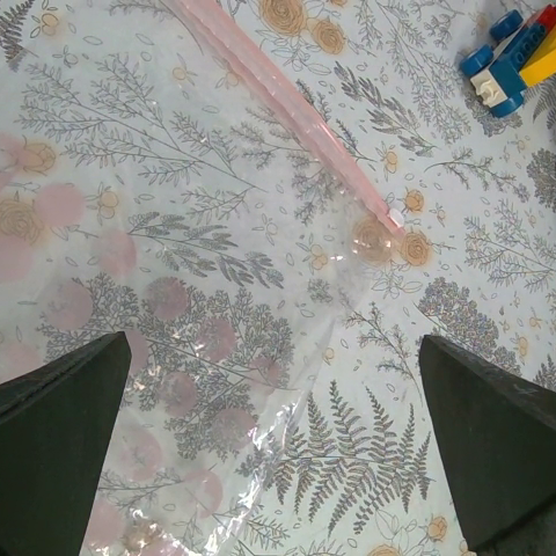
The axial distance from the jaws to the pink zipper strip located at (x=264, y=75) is 26cm.
